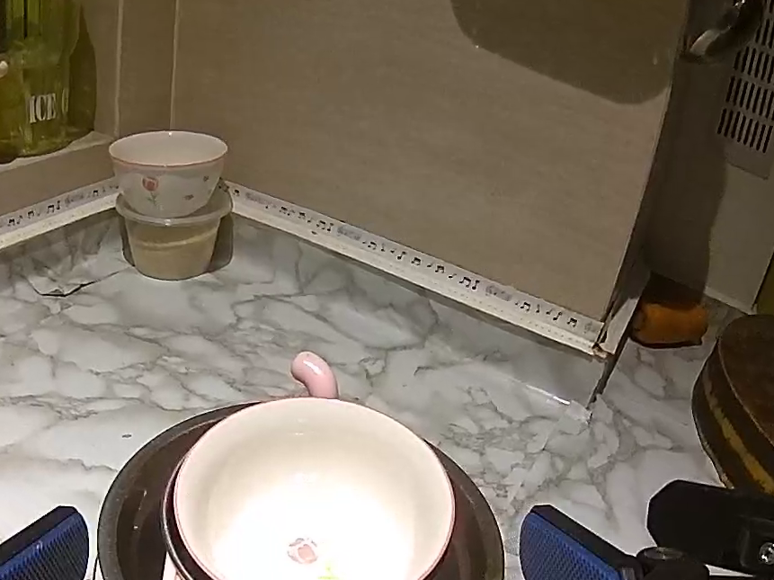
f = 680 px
Which direction, left or right, would you tug the white bowl located at (170, 172) to get it nearer the middle of the image?
Right.

From the middle of the image, which direction, left or right, should a sideways sweep go so that it reaches the border having never met the white bowl located at (170, 172)?
Right.

